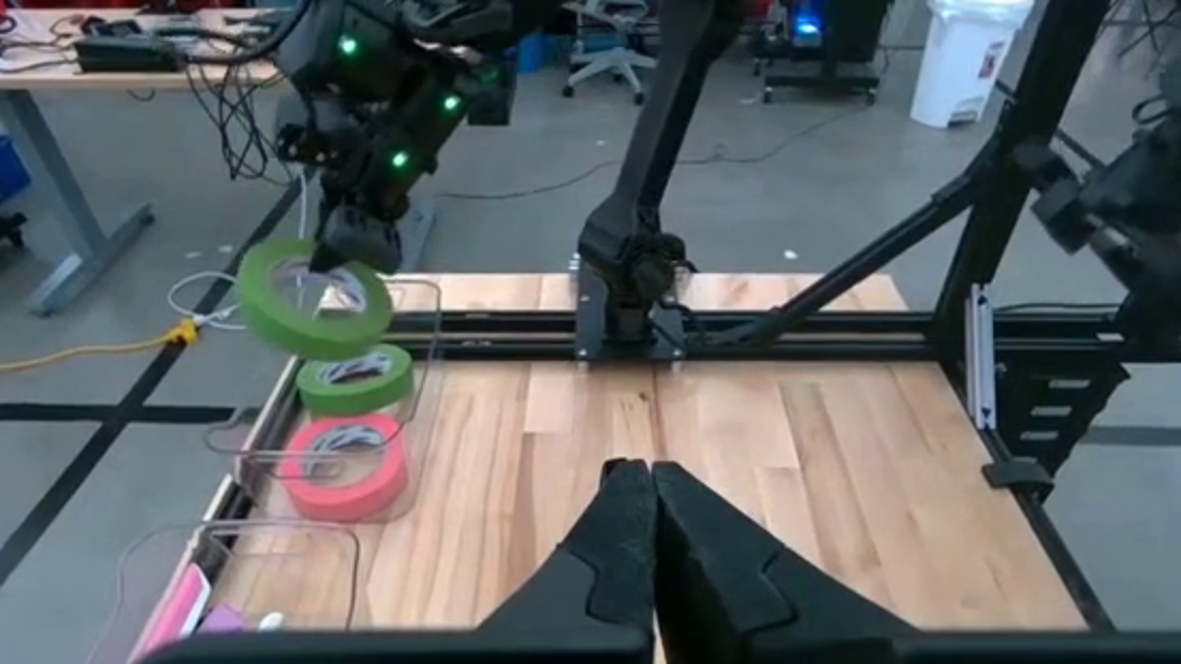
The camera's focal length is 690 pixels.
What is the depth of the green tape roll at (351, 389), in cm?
69.6
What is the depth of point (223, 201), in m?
2.979
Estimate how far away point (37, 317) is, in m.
2.345
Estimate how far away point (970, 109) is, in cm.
342.8
